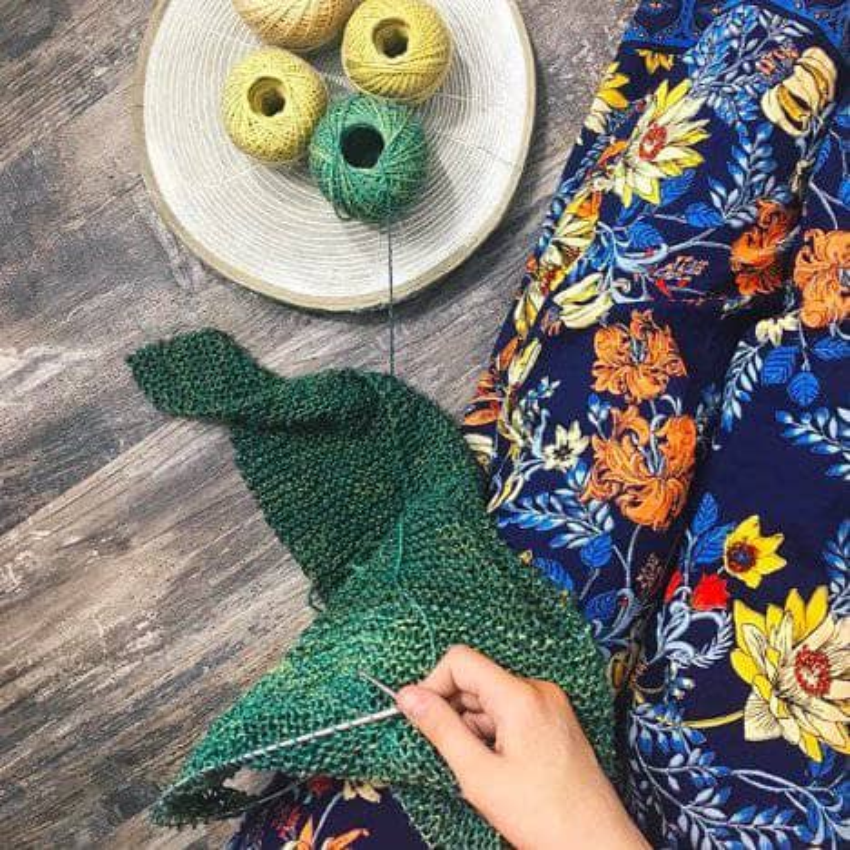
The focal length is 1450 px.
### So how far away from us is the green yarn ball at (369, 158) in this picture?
Approximately 87.5 centimetres.

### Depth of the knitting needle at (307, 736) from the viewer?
Approximately 74.0 centimetres.

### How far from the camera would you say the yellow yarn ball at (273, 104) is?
Approximately 86.0 centimetres.

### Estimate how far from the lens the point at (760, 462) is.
Approximately 76.1 centimetres.

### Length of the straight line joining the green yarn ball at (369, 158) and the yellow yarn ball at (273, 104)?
Approximately 6.6 centimetres.

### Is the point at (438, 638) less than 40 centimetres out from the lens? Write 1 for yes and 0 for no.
0

